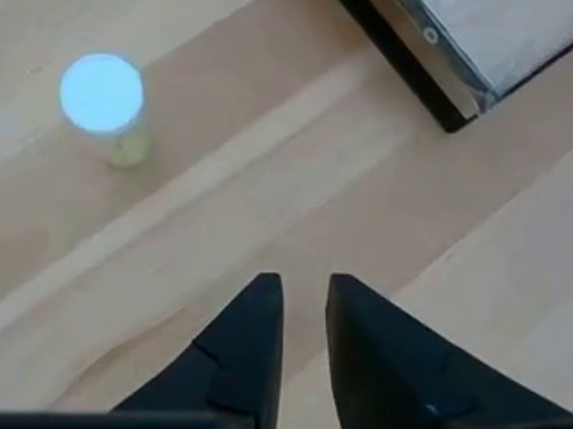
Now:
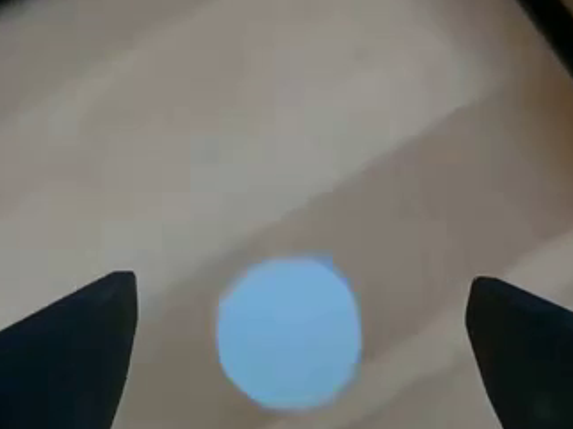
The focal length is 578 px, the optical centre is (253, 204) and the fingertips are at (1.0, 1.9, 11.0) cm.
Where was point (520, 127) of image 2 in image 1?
[287, 11]
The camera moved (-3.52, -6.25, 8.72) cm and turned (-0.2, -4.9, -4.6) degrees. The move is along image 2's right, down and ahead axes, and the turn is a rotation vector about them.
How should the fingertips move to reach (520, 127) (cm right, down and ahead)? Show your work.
Match in image 1: (287, 11)
Lens distortion: small
With the camera's turn undone = (287, 11) rotated by (0.2, 4.9, 4.6) degrees = (353, 12)
Parallax in x = 353 - 520 = -167 px
Pixels from centre = 353 - 253 = 100 px
Depth = (focal length * move right - pixels from centre * move ahead) / parallax = (578 * (-3.52) - 100 * 8.72) / (-167) = (-2034.56 - 872) / (-167) = -2906.56 / (-167) = 17.4 cm
Right of the camera = (x - centre x) * depth / focal length = (520 - 253) * 17.4 / 578 = 8.0 cm
Down from the camera = (y - centre y) * depth / focal length = (127 - 204) * 17.4 / 578 = -2.3 cm
Offset = (right, down, depth) - fingertips = (8.0, -2.3, 17.4) - (1.0, 1.9, 11.0) = (7.0, -4.2, 6.4) cm
If I closed now, would that point be between the fingertips? no
